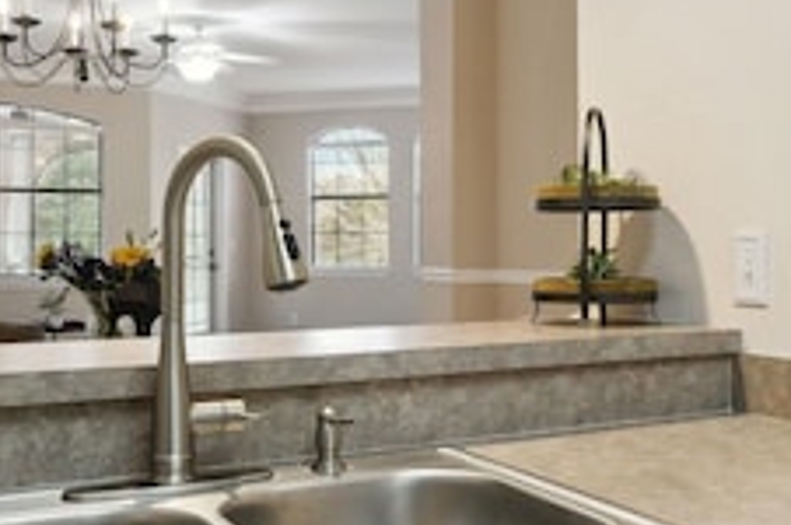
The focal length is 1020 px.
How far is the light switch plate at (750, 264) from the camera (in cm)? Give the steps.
Edges: (749, 230), (751, 308)
Real size ≈ 13.5 cm
Size in the image = √((751 - 749)² + (308 - 230)²) = 78 px
Distance = focal length · real size / size in the image = 1020 · 13.5 / 78 = 176.5 cm
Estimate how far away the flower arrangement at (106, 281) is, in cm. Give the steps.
Edges: (37, 271), (160, 271)
Real size ≈ 34.5 cm
Size in the image = 160 - 37 = 123 px
Distance = focal length · real size / size in the image = 1020 · 34.5 / 123 = 286.1 cm
